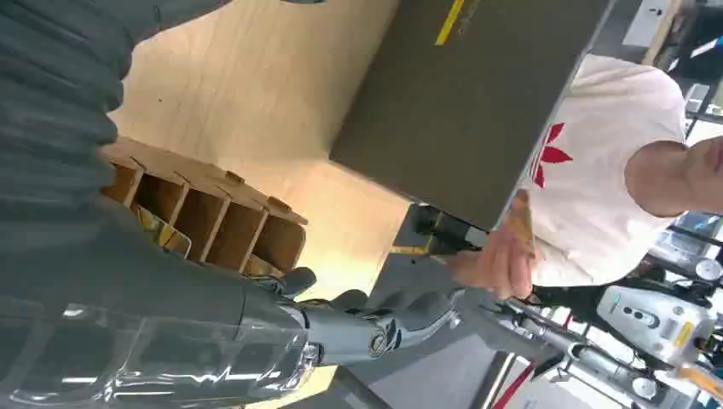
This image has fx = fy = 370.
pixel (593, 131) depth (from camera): 75 cm.
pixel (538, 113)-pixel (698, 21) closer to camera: Pixel (538, 113).
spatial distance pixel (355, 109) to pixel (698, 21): 308 cm.
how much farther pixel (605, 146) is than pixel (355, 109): 30 cm.
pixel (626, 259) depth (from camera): 74 cm.
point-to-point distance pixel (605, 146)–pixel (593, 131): 4 cm.
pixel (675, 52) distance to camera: 237 cm.
